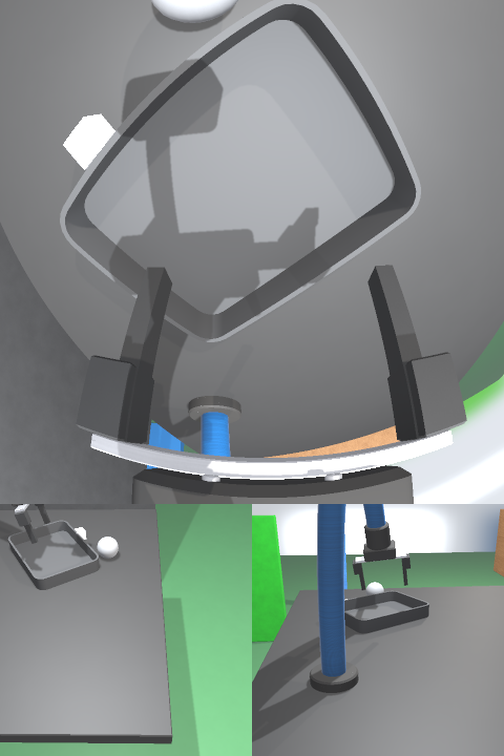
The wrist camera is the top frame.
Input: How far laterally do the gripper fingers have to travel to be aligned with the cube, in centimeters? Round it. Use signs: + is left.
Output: +12
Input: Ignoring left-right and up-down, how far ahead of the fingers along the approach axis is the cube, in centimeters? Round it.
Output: 7
